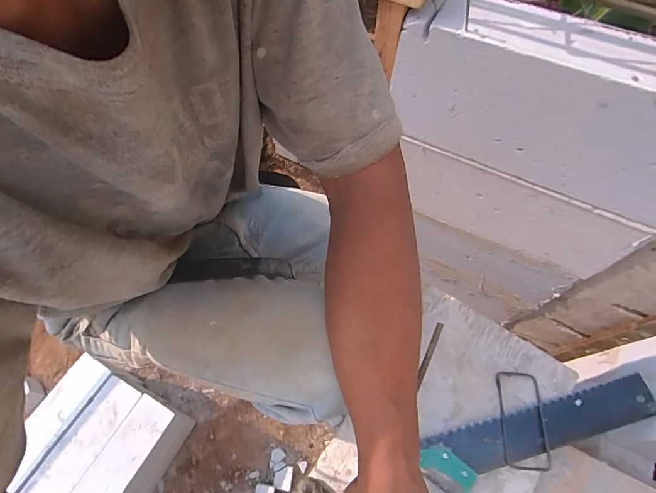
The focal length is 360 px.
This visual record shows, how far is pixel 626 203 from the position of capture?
539mm

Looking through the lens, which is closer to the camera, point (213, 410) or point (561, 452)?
point (561, 452)

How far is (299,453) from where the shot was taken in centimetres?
212.1

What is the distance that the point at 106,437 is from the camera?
1.654 metres

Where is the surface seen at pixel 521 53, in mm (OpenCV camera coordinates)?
(241, -240, 449)

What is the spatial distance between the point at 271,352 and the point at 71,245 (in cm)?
16.3

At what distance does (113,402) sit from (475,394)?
5.820ft

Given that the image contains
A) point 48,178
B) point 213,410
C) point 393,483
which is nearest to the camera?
point 48,178

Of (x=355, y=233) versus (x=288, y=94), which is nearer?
(x=288, y=94)

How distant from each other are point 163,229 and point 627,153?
580mm

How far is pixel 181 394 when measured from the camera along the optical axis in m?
2.127

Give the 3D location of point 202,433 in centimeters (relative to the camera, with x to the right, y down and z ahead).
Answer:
(-71.1, 105.4, 202.8)

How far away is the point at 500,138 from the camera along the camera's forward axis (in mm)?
562

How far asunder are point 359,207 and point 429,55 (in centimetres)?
36.5

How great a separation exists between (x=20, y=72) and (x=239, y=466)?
2.314 m

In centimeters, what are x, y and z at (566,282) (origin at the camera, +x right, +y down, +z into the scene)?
(50.4, 7.5, 75.9)

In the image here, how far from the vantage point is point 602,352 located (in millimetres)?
844

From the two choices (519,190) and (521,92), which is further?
(519,190)

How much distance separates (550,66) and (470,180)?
0.774 ft

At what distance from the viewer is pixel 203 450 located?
200.6 cm

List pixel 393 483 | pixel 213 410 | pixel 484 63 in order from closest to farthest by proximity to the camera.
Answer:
1. pixel 393 483
2. pixel 484 63
3. pixel 213 410

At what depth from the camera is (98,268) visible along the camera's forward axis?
253 millimetres

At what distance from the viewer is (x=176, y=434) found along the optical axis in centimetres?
181.4
